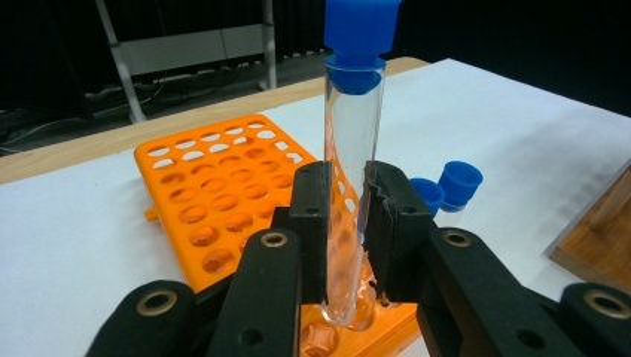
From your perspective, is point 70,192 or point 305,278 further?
point 70,192

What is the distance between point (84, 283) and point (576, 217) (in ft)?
1.340

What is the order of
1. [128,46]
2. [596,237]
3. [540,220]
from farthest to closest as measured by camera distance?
[128,46] > [540,220] > [596,237]

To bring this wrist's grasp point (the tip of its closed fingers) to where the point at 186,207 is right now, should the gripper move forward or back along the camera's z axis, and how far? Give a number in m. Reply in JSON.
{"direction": "forward", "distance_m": 0.103}

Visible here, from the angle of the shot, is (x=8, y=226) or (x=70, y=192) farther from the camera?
(x=70, y=192)

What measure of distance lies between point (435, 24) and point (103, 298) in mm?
1346

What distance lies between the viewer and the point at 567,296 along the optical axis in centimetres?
5.8

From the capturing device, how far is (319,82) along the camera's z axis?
1.882 feet

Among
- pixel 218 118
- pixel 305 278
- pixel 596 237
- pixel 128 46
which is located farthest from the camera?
pixel 128 46

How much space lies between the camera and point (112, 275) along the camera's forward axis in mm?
229

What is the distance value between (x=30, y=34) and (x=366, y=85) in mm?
1716

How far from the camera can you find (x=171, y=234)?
199 millimetres

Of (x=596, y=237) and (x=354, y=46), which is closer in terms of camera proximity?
(x=354, y=46)

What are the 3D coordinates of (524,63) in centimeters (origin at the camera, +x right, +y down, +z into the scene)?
(61.1, -34.0, 93.9)

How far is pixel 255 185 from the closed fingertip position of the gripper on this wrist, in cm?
13.7

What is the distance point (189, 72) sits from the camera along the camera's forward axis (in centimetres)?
208.1

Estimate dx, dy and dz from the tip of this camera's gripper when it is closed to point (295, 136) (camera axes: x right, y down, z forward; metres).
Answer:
(-0.034, -0.059, 0.274)

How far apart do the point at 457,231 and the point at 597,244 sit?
0.841ft

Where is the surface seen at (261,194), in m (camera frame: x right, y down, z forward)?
(-0.039, 0.011, 0.233)

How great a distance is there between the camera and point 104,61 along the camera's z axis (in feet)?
5.737

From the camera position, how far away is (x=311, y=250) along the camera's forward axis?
0.265 feet

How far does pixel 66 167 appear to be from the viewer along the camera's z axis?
0.353m

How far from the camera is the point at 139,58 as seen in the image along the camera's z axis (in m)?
1.493

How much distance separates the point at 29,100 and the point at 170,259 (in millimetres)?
1764

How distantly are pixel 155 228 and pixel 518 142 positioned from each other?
1.361ft

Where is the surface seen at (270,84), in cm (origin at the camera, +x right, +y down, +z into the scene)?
(-27.0, -56.2, 190.7)

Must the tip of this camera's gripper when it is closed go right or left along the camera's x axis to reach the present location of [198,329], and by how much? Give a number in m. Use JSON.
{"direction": "left", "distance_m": 0.032}
